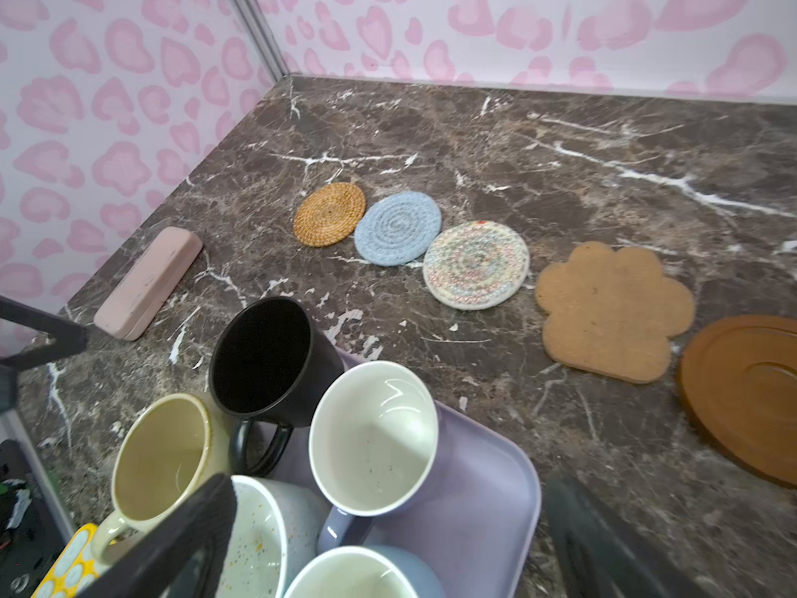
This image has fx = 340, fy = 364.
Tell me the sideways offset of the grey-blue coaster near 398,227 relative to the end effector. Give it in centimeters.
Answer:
right by 1.8 centimeters
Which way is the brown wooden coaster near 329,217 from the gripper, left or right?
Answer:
left
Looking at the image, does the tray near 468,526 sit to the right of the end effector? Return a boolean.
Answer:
true
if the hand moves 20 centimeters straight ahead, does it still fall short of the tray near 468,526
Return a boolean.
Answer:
false
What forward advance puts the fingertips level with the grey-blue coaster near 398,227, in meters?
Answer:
0.336 meters
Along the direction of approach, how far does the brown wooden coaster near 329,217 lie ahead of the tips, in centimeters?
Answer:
39.1 centimeters
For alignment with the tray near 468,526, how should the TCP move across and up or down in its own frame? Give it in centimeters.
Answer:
right by 6.1 centimeters, then down by 16.2 centimeters
